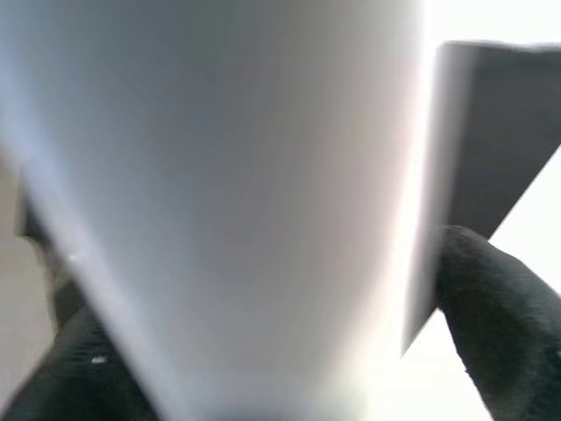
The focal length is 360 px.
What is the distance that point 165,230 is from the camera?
7.7 centimetres

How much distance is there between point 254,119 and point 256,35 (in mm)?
19

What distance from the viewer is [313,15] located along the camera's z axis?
79mm

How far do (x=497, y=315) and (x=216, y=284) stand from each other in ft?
0.193

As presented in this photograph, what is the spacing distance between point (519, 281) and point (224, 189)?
0.221ft

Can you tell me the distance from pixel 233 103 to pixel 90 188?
0.037 meters

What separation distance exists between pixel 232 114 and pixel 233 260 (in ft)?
0.112

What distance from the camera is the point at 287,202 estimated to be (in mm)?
88

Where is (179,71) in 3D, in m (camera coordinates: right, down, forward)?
(-0.023, -0.030, 0.080)

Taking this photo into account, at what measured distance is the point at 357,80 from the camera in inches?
3.96

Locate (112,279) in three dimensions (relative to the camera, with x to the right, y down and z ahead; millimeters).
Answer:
(-31, 13, 65)

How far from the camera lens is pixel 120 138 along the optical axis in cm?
6.3

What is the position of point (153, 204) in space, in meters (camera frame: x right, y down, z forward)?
(-0.026, 0.000, 0.074)

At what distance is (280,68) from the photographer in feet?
0.225

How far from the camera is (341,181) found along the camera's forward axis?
8.2 centimetres

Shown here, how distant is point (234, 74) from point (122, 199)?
1.52 inches

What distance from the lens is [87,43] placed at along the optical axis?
0.060 metres

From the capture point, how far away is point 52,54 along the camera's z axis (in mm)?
74
